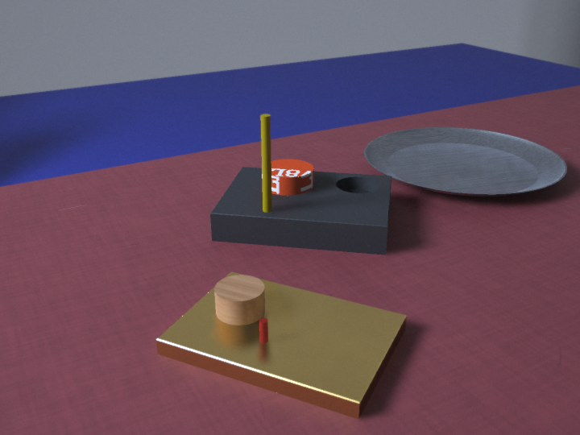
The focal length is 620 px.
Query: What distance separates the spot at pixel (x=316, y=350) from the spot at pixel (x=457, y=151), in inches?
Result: 13.2 inches
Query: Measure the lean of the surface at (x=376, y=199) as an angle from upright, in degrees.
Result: 90 degrees
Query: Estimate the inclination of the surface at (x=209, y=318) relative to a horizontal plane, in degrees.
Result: 0 degrees
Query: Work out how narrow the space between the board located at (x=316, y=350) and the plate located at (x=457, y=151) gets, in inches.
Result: 6.5 inches
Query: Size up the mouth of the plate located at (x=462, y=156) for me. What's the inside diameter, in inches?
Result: 6.5 inches
